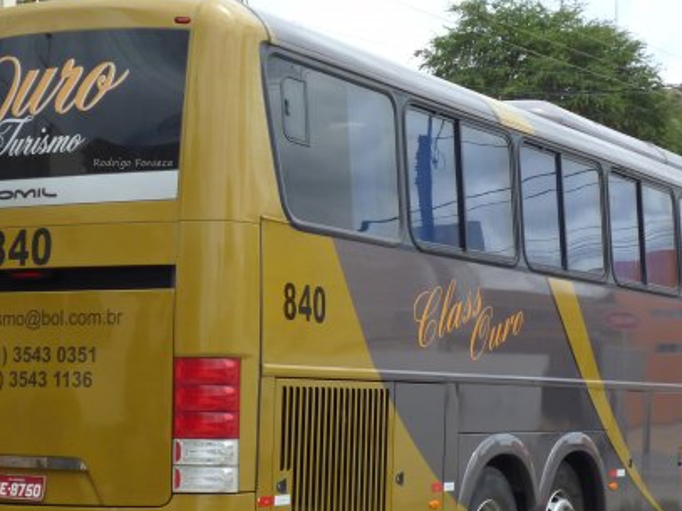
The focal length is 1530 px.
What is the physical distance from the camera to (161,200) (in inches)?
318

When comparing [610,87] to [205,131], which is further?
[610,87]

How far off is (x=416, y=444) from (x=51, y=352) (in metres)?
2.31

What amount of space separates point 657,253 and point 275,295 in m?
5.81

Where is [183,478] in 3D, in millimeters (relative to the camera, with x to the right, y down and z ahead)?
(-806, 1140, 7836)

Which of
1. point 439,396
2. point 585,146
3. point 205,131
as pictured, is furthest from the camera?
point 585,146

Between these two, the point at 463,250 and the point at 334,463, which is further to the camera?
the point at 463,250

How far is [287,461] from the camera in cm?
815

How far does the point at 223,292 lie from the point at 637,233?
5.76 m

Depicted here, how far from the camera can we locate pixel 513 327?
34.6 feet

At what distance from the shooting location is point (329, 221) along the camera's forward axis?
8.66 m

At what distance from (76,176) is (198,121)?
0.79m

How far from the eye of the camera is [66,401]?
819 centimetres

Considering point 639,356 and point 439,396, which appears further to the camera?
point 639,356

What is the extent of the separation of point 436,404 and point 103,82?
2.87 m

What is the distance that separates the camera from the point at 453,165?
10060 millimetres

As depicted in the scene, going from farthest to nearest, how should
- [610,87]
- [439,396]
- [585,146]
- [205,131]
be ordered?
[610,87] > [585,146] > [439,396] > [205,131]

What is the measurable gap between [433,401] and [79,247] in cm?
251

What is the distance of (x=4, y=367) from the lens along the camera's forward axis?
841 cm

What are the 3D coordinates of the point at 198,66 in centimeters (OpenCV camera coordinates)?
(-75, -100, 815)

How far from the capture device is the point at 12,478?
829 cm

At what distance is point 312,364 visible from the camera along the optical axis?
8404mm

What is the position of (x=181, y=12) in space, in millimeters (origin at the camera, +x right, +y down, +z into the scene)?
(-854, -1303, 8304)
